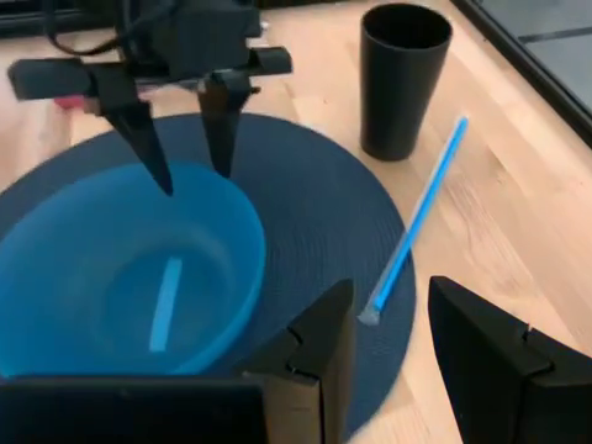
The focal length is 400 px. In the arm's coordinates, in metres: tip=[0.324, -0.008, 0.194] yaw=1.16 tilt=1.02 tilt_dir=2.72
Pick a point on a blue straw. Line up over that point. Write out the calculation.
Blue straw: at (418, 215)
Spot straight below the gripper: (364, 431)
Offset right in the image: about 0.053 m
Offset up in the image: about 0.180 m
Image right, in the arm's axes = (cos(yaw), sin(yaw)) = (cos(1.16), sin(1.16)) = (0.399, 0.917)
Image up, in the arm's axes = (-sin(yaw), cos(yaw)) = (-0.917, 0.399)
Move = offset right * image right + offset up * image up = 0.053 * (0.399, 0.917) + 0.180 * (-0.917, 0.399) = (-0.144, 0.120) m
Goal = tip + move = (0.324, -0.008) + (-0.144, 0.120) = (0.180, 0.112) m
Length of the move = sqrt((-0.144)^2 + 0.120^2) = 0.187 m
Already lined up (within 0.02 m)? 0.187 >= 0.02, so no
